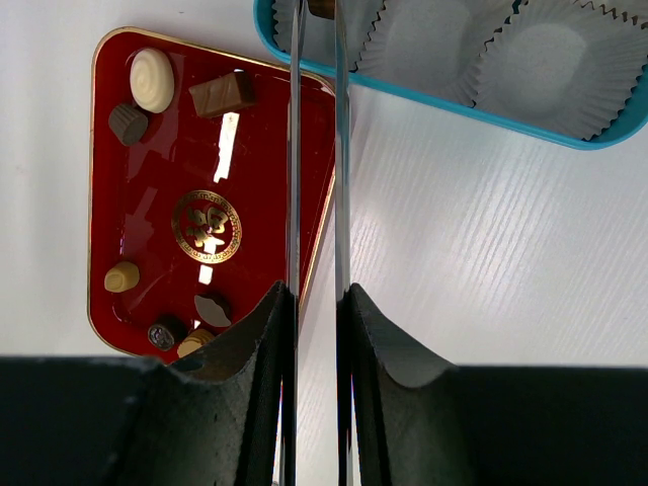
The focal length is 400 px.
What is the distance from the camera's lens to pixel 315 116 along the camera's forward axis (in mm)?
246

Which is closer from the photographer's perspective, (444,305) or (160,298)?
(444,305)

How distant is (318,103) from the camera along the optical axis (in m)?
0.243

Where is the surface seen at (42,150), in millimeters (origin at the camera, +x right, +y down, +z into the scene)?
(-214, -70, 296)

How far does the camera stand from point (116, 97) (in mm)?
260

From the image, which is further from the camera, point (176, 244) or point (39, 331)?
point (39, 331)

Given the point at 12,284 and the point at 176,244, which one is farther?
the point at 12,284

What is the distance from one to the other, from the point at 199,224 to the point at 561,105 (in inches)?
9.52

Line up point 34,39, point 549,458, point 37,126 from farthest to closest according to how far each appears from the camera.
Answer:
point 37,126 > point 34,39 > point 549,458

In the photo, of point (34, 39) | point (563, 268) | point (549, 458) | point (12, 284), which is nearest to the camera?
point (549, 458)

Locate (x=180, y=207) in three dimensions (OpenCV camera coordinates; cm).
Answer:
(-10.5, -2.6, 28.6)

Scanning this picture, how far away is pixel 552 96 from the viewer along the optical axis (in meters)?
0.219

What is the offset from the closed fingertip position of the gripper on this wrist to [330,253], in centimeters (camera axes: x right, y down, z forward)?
(0.6, -1.0, 12.7)

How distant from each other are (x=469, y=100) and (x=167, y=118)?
0.192 metres

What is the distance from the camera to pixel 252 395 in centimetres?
6.2

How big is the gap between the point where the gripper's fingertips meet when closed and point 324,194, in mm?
116

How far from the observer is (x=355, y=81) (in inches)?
7.43

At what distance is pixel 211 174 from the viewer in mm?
274

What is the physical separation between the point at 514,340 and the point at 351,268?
0.401ft

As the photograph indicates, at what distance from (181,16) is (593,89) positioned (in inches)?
9.56

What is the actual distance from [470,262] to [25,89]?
1.099 ft

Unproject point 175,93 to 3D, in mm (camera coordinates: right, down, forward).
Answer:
(-99, -98, 260)

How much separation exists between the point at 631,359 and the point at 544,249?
0.323 feet

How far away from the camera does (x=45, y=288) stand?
340 mm

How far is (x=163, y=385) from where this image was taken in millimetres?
36

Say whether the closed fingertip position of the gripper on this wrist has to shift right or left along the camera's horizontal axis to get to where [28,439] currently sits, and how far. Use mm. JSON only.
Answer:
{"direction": "left", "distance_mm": 20}

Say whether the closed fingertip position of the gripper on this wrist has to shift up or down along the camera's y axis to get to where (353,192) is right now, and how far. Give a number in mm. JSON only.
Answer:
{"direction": "up", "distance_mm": 50}
